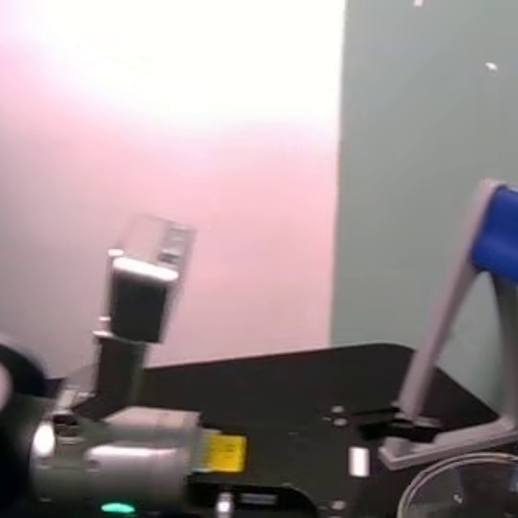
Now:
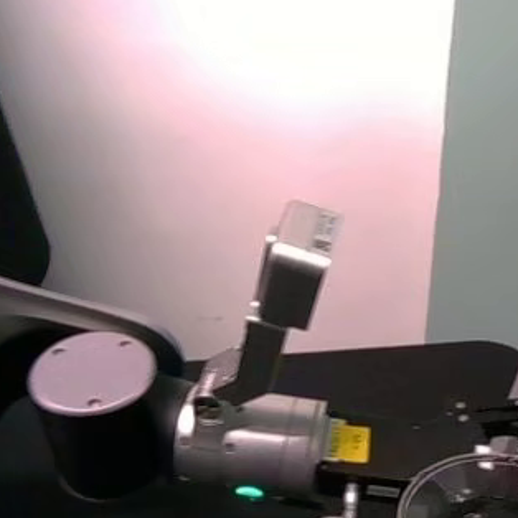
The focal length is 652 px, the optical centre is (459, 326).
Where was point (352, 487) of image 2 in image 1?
[225, 497]
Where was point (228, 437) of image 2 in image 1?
[90, 454]
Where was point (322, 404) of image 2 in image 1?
[193, 416]
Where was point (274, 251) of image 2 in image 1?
[116, 265]
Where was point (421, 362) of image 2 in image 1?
[318, 367]
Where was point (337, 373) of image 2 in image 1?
[229, 382]
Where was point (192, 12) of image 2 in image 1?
[64, 10]
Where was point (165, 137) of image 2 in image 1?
[40, 142]
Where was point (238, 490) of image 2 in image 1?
[105, 507]
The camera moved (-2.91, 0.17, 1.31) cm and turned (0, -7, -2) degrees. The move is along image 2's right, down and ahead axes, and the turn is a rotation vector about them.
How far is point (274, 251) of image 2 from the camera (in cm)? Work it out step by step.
In image 1: (116, 265)
Lens distortion: small
Without the rotation = (116, 265) rotated by (0, 7, 2) degrees = (214, 258)
Parallax in x = 214 - 274 = -60 px
Pixels from centre = 214 - 459 = -245 px
Depth = (focal length · move right - pixels from centre · move ahead) / parallax = (652 · (-2.91) - (-245) · 1.31) / (-60) = (-1897.32 - (-320.95)) / (-60) = -1576.37 / (-60) = 26.3 cm
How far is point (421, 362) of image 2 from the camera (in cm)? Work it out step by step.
In image 1: (318, 367)
Lens distortion: small
Without the rotation = (318, 367) rotated by (0, 7, 2) degrees = (398, 363)
Parallax in x = 398 - 421 = -23 px
Pixels from centre = 398 - 459 = -61 px
Depth = (focal length · move right - pixels from centre · move ahead) / parallax = (652 · (-2.91) - (-61) · 1.31) / (-23) = (-1897.32 - (-79.91)) / (-23) = -1817.41 / (-23) = 79.0 cm
